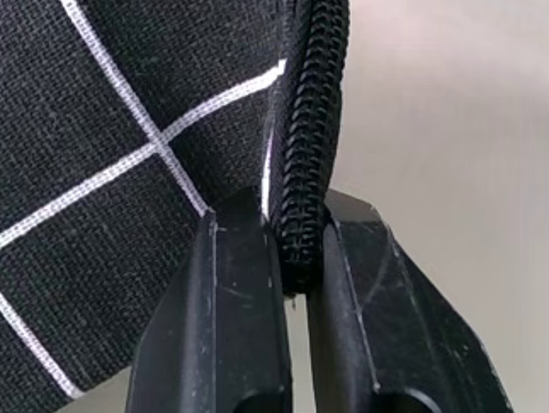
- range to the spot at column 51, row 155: 11.5 cm
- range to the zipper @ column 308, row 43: 9.4 cm
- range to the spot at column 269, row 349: 6.5 cm
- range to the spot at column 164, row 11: 10.9 cm
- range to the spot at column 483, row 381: 6.6 cm
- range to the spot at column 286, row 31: 10.0 cm
